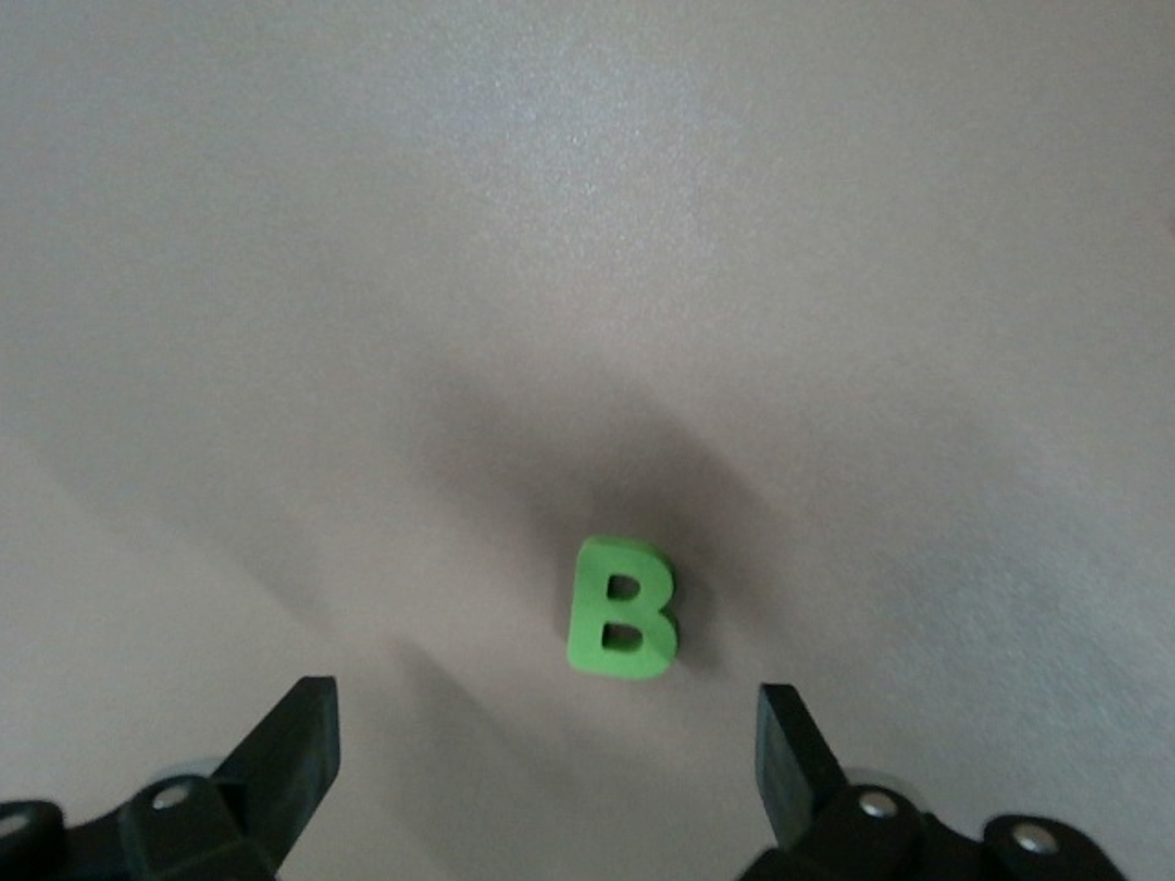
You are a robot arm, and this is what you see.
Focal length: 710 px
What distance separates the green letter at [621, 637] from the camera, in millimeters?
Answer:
173 millimeters.
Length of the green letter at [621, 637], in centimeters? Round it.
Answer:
3 centimeters.
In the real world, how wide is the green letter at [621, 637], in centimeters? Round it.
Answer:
2 centimeters.
